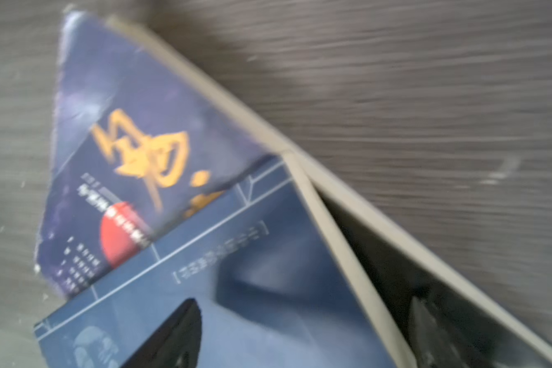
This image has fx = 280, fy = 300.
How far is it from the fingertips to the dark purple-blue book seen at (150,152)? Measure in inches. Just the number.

3.3

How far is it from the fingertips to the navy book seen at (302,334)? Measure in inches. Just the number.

0.3

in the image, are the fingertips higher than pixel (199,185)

no

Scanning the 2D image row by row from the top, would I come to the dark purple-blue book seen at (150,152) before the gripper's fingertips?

yes

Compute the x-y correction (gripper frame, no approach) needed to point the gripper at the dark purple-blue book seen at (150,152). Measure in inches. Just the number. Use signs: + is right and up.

[-2.4, 1.4]

